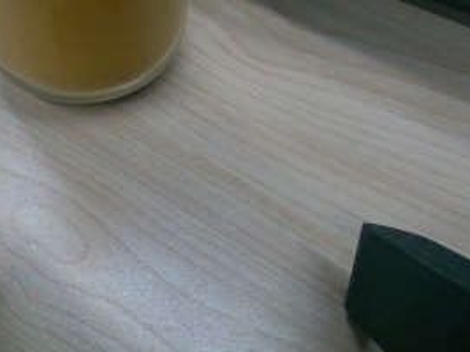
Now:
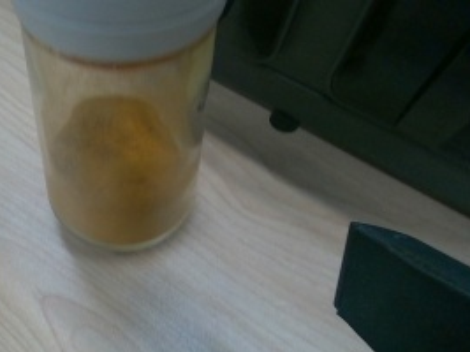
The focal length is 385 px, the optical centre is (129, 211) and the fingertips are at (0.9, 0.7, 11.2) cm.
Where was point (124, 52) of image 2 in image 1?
out of view
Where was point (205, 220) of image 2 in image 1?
[198, 72]
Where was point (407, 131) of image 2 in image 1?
out of view
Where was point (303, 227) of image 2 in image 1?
[333, 78]
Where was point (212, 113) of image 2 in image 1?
out of view
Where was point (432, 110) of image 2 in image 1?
out of view
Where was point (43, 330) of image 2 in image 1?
out of view
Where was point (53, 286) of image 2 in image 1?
out of view
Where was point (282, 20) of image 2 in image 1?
out of view
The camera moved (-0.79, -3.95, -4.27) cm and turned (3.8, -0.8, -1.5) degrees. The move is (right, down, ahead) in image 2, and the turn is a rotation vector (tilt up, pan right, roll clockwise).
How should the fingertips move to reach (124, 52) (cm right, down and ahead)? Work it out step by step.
Match in image 1: out of view, so can't triangulate
Depth by eye ≈ 8.9 cm
Right of the camera = (x − centre x) × depth ÷ focal length = (124 − 129) × 8.9 ÷ 385 = -0.1 cm
Down from the camera = (y − centre y) × depth ÷ focal length = (52 − 211) × 8.9 ÷ 385 = -3.7 cm
From the fingertips = (right, down, depth) − fingertips = (-0.1, -3.7, 8.9) − (0.9, 0.7, 11.2) = (-1.0, -4.4, -2.3) cm
Is that point where the fingertips would close? no
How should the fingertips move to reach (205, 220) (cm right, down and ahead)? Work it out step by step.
Match in image 1: (198, 72)
Lens distortion: small
Corrected for the turn = (198, 72) rotated by (-3.8, 0.8, 1.5) degrees = (205, 102)
Parallax in y = 102 − 220 = -118 px
Pixels from centre = 102 − 211 = -109 px
Depth = (focal length × move down − pixels from centre × move ahead) ÷ parallax = (385 × (-3.95) − (-109) × (-4.27)) ÷ (-118) = (-1520.75 − 465.43) ÷ (-118) = -1986.18 ÷ (-118) = 16.8 cm
Right of the camera = (x − centre x) × depth ÷ focal length = (205 − 129) × 16.8 ÷ 385 = 3.3 cm
Down from the camera = (y − centre y) × depth ÷ focal length = (220 − 211) × 16.8 ÷ 385 = 0.4 cm
From the fingertips = (right, down, depth) − fingertips = (3.3, 0.4, 16.8) − (0.9, 0.7, 11.2) = (2.4, -0.3, 5.6) cm
Is that point where the fingertips would close? no
